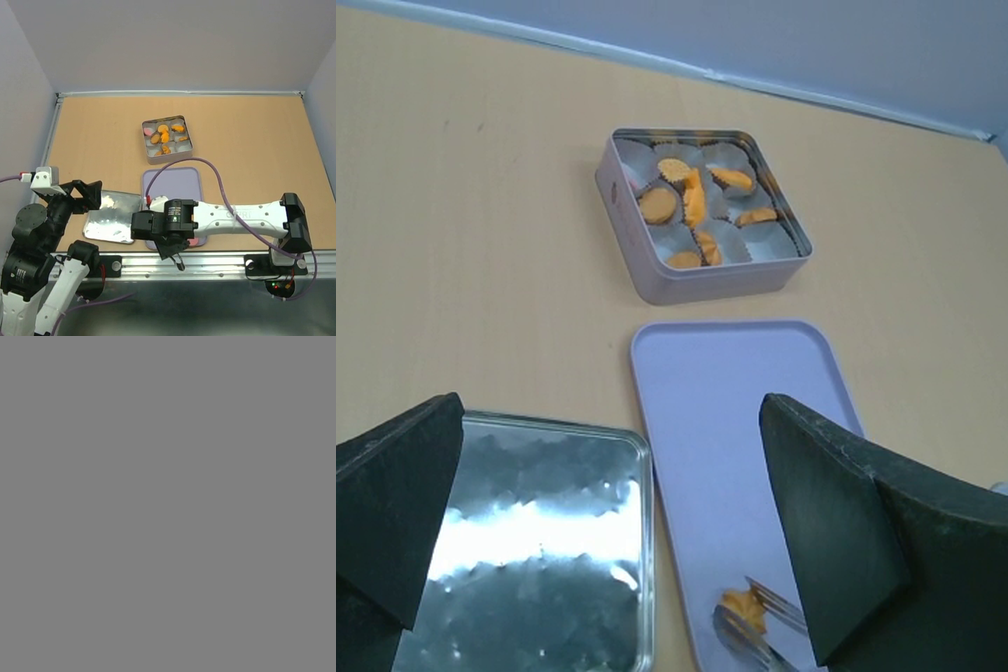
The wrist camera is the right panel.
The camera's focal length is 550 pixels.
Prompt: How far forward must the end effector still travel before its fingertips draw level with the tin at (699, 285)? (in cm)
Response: Approx. 29.0 cm.

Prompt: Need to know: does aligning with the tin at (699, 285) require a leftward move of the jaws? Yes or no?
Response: No.

